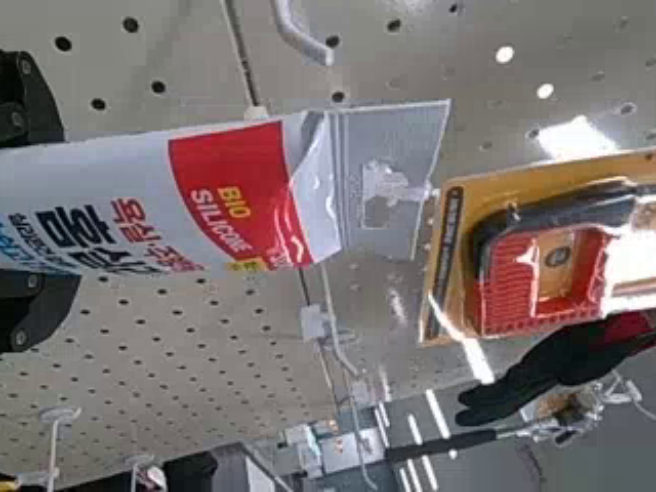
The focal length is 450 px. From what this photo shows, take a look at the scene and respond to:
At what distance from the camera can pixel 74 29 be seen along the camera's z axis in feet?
0.56

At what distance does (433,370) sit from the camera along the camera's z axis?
1.790ft

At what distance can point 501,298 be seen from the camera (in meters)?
0.24

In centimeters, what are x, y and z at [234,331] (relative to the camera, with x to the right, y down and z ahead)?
(-7.9, 7.2, 36.9)

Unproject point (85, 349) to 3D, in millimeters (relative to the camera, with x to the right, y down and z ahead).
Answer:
(-194, 83, 337)

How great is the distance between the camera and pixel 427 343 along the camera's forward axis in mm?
275

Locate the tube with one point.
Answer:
(158,206)

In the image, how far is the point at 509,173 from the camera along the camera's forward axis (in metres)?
0.20

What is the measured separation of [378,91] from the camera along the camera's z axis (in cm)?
23.0

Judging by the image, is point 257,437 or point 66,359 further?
point 257,437

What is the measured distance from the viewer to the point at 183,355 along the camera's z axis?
379mm

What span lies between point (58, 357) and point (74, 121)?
224mm

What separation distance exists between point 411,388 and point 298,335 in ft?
0.79

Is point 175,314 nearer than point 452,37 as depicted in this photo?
No

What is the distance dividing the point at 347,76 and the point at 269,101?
0.04 meters

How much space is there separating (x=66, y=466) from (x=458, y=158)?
22.03 inches

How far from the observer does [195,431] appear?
0.52 meters

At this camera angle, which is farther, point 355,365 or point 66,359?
point 355,365
